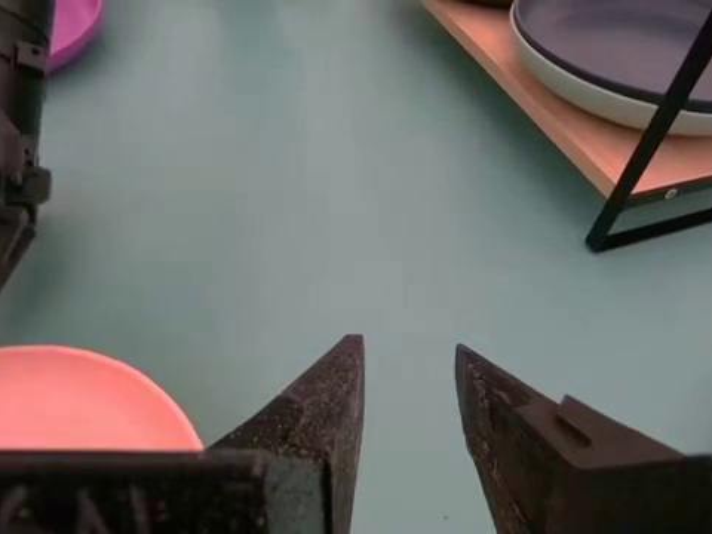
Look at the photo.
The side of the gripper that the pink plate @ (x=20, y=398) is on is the left.
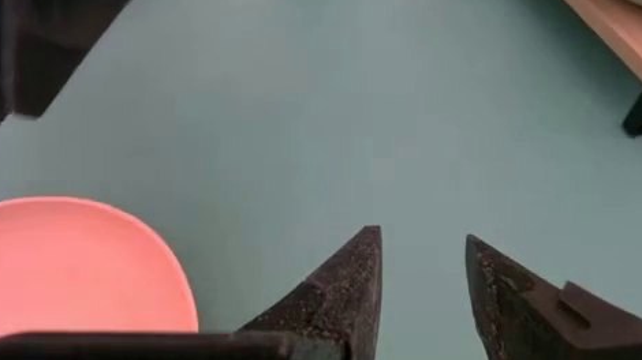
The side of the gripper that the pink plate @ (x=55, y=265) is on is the left.
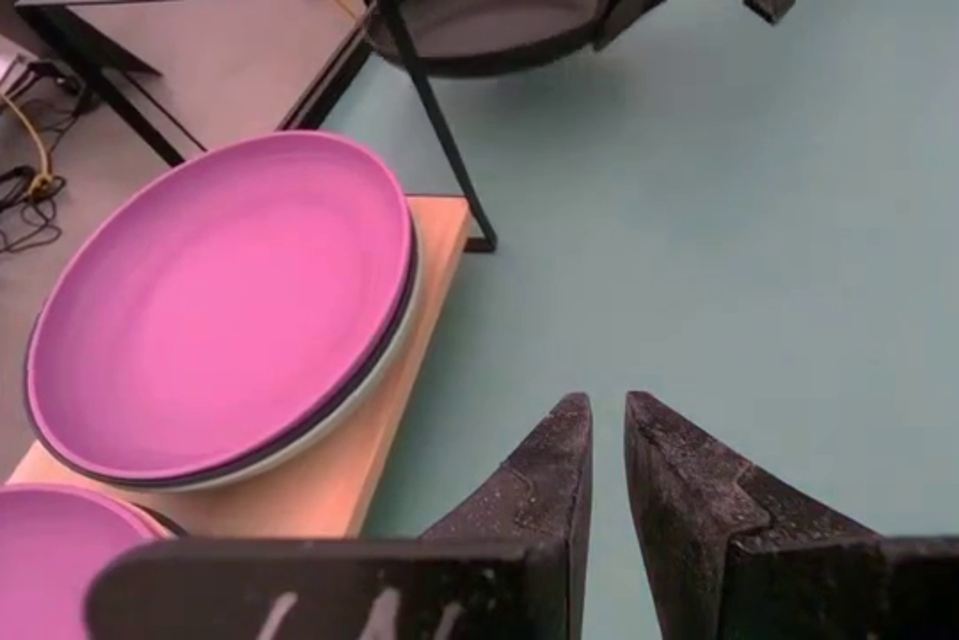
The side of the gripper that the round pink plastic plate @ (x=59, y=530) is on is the left.
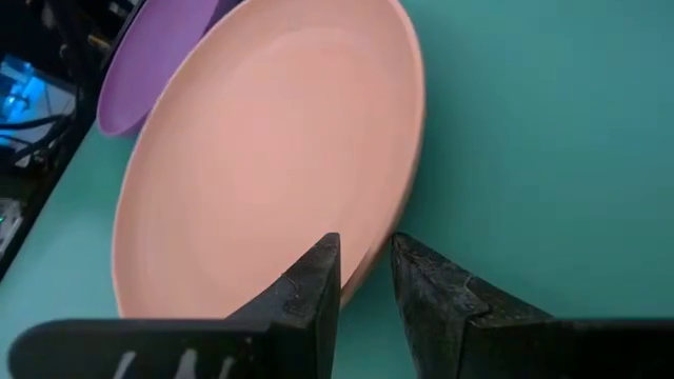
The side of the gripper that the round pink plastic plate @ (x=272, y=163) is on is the left.
